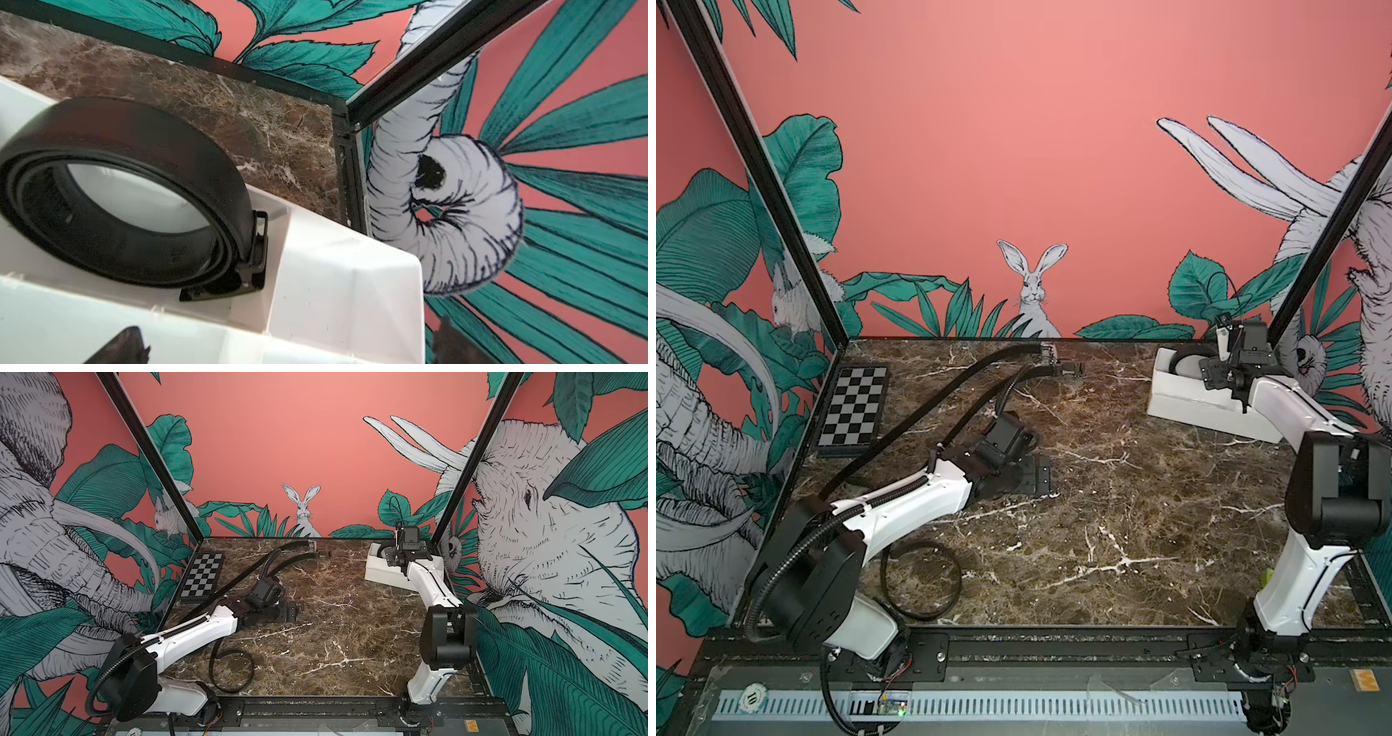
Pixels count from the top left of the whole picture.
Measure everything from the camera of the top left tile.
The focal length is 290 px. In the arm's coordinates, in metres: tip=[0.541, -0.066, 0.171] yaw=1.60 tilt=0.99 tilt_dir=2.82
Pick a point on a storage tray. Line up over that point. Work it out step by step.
Storage tray: pixel (345, 281)
Spot straight below the gripper: (196, 327)
Error right in the picture ~ 0.127 m
Error up in the picture ~ 0.035 m
Picture right, in the arm's axes = (cos(yaw), sin(yaw)) = (cos(1.60), sin(1.60)) = (-0.029, 1.000)
Picture up, in the arm's axes = (-sin(yaw), cos(yaw)) = (-1.000, -0.029)
Move = error right * picture right + error up * picture up = 0.127 * (-0.029, 1.000) + 0.035 * (-1.000, -0.029) = (-0.039, 0.126) m
Target = tip + move = (0.541, -0.066) + (-0.039, 0.126) = (0.502, 0.060) m
Distance to move = sqrt((-0.039)**2 + 0.126**2) = 0.132 m
Lined up already (within 0.02 m)? 0.132 >= 0.02, so no
